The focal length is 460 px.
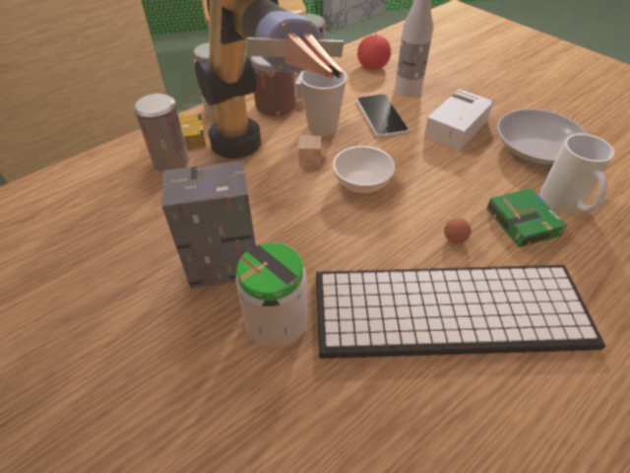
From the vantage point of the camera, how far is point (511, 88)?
100.5cm

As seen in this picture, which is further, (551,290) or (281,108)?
(281,108)

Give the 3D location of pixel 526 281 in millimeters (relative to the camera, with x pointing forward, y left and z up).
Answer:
(632, -291, -62)

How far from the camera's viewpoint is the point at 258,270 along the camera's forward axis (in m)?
0.518

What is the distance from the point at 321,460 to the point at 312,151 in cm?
49.8

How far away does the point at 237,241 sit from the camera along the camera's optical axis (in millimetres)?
594

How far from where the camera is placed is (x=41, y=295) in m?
0.640

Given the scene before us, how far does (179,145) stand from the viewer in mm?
788

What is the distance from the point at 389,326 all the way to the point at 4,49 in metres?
1.611

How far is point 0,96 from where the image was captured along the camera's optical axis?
5.137 ft

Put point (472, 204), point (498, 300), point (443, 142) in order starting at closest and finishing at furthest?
point (498, 300) < point (472, 204) < point (443, 142)

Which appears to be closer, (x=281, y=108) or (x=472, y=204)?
(x=472, y=204)

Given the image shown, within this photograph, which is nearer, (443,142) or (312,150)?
(312,150)

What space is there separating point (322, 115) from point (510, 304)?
46.6 centimetres

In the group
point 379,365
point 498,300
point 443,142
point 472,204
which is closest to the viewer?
point 379,365

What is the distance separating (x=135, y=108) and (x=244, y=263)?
379 millimetres

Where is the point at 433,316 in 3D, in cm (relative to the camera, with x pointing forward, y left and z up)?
(59.6, -15.4, -10.4)

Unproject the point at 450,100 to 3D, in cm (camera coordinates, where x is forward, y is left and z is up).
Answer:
(89.1, -26.3, 26.5)

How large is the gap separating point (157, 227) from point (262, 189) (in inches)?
7.15

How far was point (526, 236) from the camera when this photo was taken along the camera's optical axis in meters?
0.677

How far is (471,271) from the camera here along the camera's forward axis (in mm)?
645

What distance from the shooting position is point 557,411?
0.528 metres
